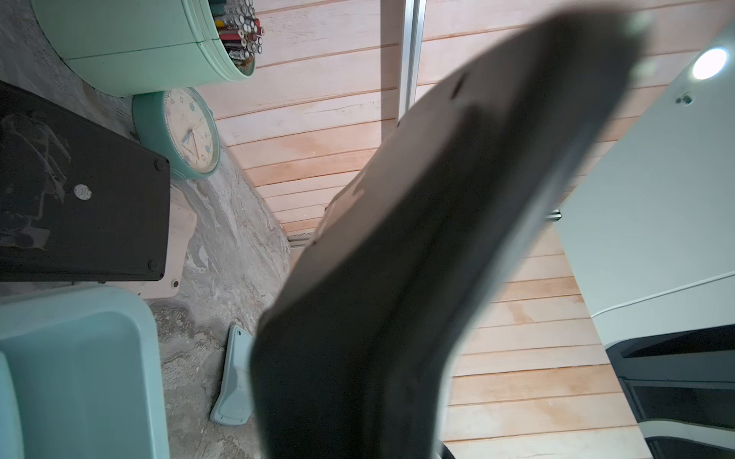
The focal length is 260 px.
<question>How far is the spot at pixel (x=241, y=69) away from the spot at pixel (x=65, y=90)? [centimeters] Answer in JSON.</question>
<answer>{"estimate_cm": 16.1}</answer>
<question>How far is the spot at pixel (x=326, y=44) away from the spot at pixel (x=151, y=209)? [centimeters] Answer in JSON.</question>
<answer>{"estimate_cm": 34.6}</answer>
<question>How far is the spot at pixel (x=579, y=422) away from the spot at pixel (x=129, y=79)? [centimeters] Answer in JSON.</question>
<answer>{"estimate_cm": 108.8}</answer>
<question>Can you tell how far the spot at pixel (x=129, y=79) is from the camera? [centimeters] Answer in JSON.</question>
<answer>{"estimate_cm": 26.3}</answer>
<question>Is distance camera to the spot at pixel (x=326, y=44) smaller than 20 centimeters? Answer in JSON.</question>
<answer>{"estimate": false}</answer>
